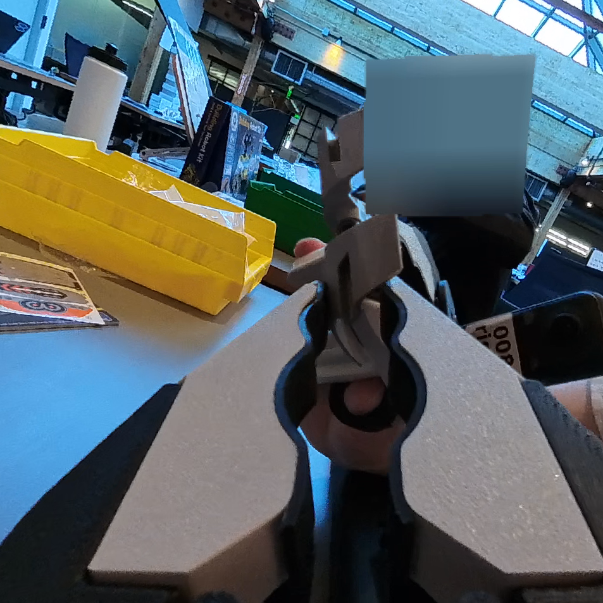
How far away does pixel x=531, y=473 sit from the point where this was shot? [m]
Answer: 0.072 m.
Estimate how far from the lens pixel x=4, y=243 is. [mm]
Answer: 565 mm.
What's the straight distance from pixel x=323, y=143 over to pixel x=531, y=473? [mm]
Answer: 114 mm.
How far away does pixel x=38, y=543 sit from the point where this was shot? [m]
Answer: 0.070 m.
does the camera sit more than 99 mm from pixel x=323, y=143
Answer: Yes.
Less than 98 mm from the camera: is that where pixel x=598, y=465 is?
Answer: Yes.
